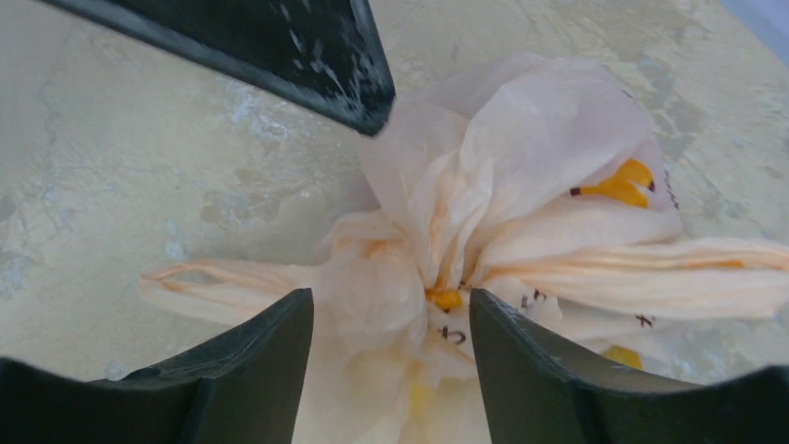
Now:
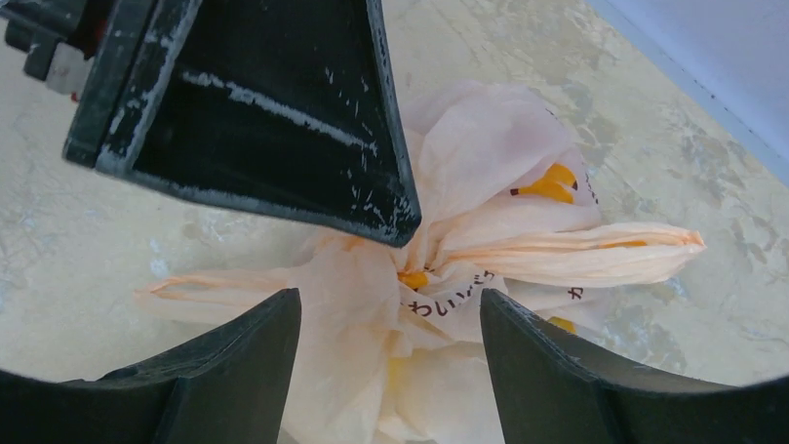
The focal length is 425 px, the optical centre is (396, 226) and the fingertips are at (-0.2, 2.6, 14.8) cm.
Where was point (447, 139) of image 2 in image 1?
[497, 124]
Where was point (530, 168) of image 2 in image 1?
[601, 165]
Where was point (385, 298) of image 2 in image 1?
[409, 319]
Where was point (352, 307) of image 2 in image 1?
[369, 326]
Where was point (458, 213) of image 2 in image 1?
[507, 218]
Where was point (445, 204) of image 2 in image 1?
[491, 207]
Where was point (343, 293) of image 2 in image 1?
[359, 309]
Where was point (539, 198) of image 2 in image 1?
[607, 201]
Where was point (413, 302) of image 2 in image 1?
[443, 327]
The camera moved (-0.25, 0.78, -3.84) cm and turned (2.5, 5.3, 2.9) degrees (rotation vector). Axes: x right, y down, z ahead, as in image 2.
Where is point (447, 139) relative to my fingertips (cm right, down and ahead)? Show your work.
Match in image 1: (497, 124)
Lens distortion: small
With the camera's turn undone = (497, 124) rotated by (-2.5, -5.3, -2.9) degrees = (451, 141)
Shift in x = 451 - 447 = 4 px, too small to triangulate
Estimated depth ≈ 22.6 cm
Right of the camera = (x - centre x) * depth / focal length = (447 - 396) * 22.6 / 425 = 2.7 cm
Down from the camera = (y - centre y) * depth / focal length = (139 - 226) * 22.6 / 425 = -4.6 cm
Offset = (right, down, depth) - fingertips = (2.7, -4.6, 22.6) - (-0.2, 2.6, 14.8) = (2.9, -7.2, 7.8) cm
Between the fingers? no
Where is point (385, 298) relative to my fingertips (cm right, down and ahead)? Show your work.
Match in image 1: (409, 319)
Lens distortion: small
With the camera's turn undone = (409, 319) rotated by (-2.5, -5.3, -2.9) degrees = (375, 339)
Shift in y = 339 - 298 = 41 px
Pixels from centre = 339 - 226 = 113 px
Depth = (focal length * move down - pixels from centre * move ahead) / shift = (425 * 0.78 - 113 * (-3.84)) / 41 = (331.5 - (-433.92)) / 41 = 765.42 / 41 = 18.7 cm
Right of the camera = (x - centre x) * depth / focal length = (385 - 396) * 18.7 / 425 = -0.5 cm
Down from the camera = (y - centre y) * depth / focal length = (298 - 226) * 18.7 / 425 = 3.2 cm
Offset = (right, down, depth) - fingertips = (-0.5, 3.2, 18.7) - (-0.2, 2.6, 14.8) = (-0.3, 0.6, 3.9) cm
Between the fingers? no
